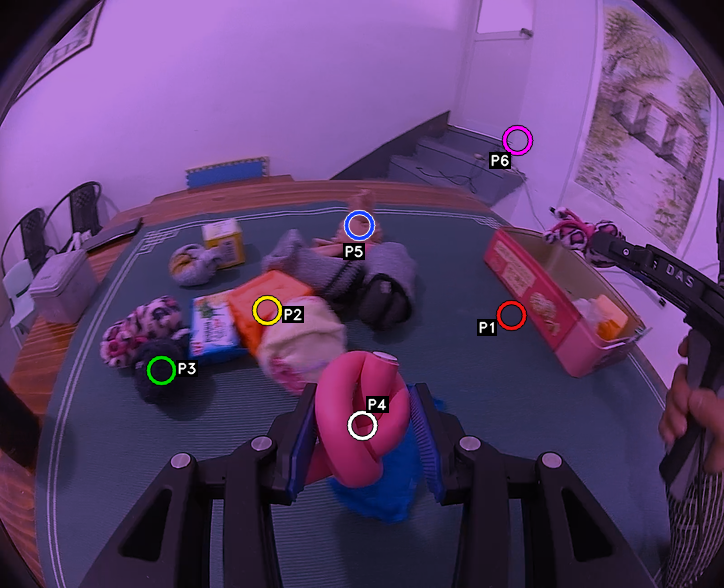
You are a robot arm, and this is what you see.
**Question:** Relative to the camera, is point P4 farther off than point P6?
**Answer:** no

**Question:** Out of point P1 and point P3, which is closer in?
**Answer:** point P3

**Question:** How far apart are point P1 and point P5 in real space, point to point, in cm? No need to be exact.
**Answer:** around 22 cm

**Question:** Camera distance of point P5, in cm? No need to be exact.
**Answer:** around 32 cm

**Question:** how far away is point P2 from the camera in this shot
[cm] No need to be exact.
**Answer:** around 19 cm

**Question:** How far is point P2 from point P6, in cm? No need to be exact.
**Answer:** around 181 cm

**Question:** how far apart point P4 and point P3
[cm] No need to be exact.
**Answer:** around 15 cm

